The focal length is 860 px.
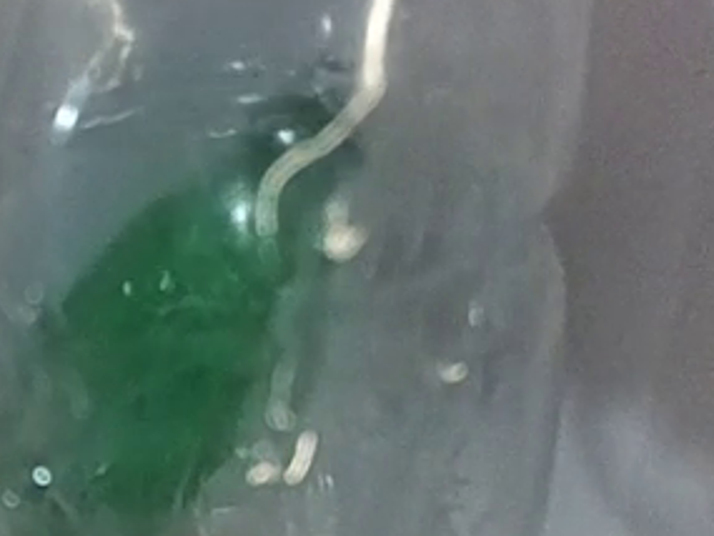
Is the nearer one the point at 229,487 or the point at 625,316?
the point at 229,487

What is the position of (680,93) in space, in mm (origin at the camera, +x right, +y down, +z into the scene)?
(116, -61, 287)

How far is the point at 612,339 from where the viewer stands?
27.9cm

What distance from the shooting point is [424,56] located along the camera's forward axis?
27.0 centimetres

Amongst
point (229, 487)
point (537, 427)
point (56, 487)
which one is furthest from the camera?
point (537, 427)

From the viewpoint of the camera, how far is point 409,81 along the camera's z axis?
0.882 ft

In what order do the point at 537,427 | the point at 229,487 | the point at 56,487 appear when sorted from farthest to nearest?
the point at 537,427 → the point at 229,487 → the point at 56,487

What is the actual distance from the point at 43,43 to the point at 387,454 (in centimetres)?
16.8

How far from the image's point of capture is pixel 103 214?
0.24 m

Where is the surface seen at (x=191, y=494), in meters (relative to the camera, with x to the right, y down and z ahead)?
(-0.048, 0.067, 0.242)

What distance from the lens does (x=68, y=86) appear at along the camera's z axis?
0.25m

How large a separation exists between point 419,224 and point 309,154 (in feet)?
0.14

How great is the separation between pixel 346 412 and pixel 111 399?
0.07 metres

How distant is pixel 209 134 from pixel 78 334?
2.83 inches

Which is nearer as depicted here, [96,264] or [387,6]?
[96,264]

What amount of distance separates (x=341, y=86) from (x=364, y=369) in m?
0.09

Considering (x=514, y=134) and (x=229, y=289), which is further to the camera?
(x=514, y=134)

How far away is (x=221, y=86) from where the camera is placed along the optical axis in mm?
257

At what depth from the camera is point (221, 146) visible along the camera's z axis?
254 millimetres

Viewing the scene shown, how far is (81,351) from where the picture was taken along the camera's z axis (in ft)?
0.77

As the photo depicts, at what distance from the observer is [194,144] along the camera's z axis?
0.25m

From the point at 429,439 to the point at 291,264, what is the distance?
2.79 inches

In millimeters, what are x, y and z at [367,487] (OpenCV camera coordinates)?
(4, 69, 263)
